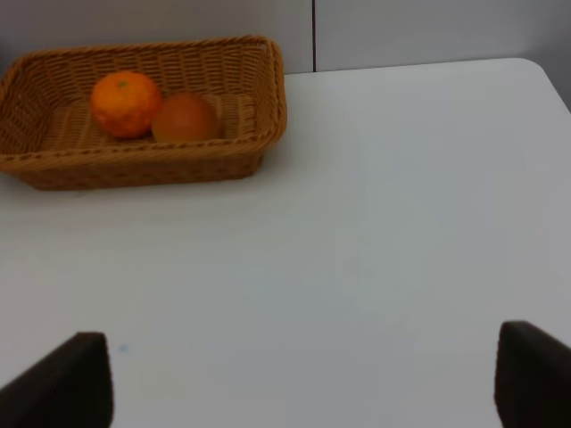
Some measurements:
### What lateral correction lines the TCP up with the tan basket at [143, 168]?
I'd say 137 millimeters left.

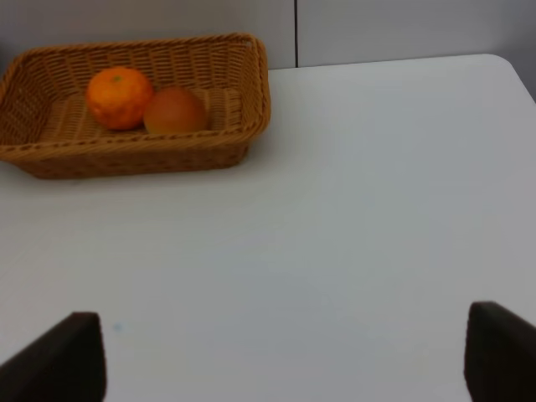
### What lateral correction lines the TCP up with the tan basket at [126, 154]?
I'd say 142 millimeters left.

